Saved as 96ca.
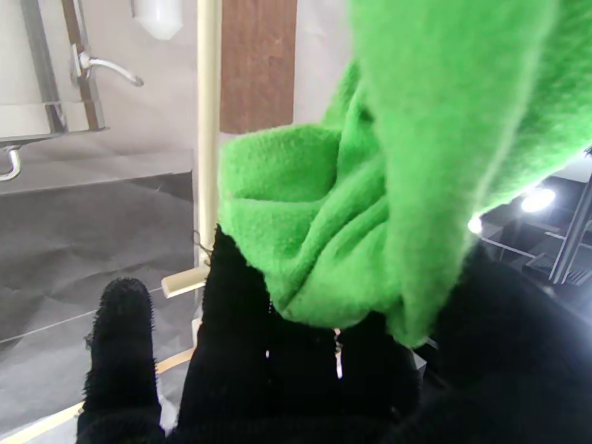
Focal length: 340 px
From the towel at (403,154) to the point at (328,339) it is 6.0 cm.
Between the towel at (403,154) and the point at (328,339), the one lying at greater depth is the point at (328,339).
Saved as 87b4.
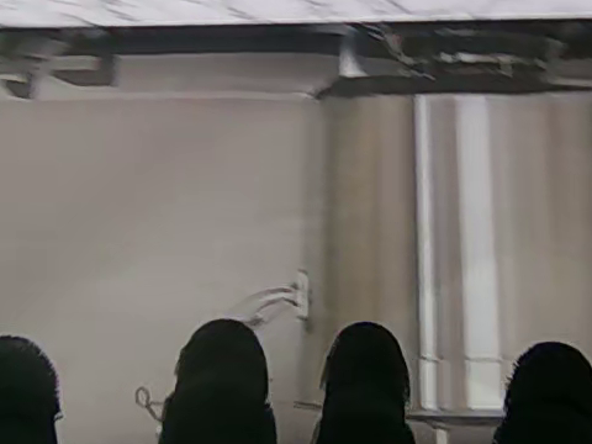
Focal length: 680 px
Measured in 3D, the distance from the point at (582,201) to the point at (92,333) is 35.5 cm.
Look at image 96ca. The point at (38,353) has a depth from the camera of 42.0 cm.
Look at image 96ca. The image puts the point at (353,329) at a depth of 9.8 cm.
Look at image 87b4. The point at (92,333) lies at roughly 46.9 cm from the camera.
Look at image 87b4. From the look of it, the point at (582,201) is 48.3 cm from the camera.
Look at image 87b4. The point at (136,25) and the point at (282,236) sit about 18.5 cm from each other.
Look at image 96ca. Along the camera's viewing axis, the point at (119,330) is 10.5 cm out.
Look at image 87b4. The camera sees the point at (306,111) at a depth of 50.0 cm.
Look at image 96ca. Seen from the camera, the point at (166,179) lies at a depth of 47.1 cm.
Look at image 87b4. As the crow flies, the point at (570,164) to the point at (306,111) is 20.2 cm.
